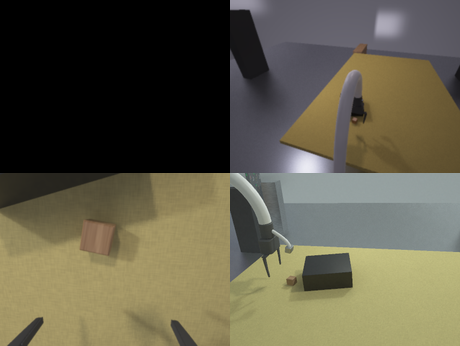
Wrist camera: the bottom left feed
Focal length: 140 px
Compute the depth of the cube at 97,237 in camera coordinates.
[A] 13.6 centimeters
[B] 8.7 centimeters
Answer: A
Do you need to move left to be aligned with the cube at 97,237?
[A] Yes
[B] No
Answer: A
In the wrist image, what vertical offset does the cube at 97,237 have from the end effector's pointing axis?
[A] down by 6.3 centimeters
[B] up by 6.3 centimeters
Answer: B
